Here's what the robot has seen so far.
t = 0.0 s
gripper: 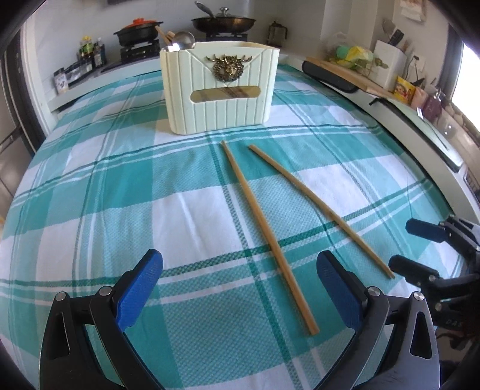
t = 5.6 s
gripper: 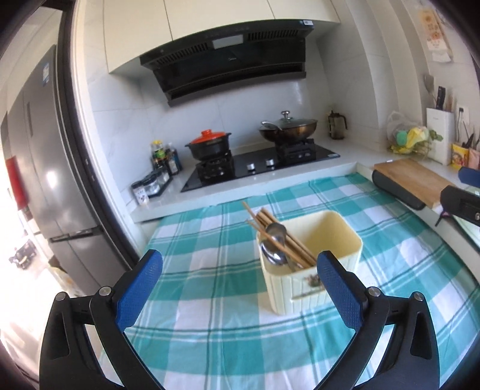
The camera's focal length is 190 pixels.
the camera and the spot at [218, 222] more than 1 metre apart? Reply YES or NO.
NO
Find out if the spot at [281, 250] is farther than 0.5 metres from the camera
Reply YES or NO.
NO
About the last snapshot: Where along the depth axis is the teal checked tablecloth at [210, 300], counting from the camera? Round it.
0.35 metres
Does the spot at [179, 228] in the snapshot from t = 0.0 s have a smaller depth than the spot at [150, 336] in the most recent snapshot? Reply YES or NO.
YES
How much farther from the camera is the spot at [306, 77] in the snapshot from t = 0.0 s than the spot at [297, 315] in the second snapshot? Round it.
0.28 metres
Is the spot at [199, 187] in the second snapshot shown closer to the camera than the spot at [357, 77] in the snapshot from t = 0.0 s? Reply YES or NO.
NO
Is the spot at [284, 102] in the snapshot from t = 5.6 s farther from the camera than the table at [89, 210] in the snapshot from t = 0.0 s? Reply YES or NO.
YES
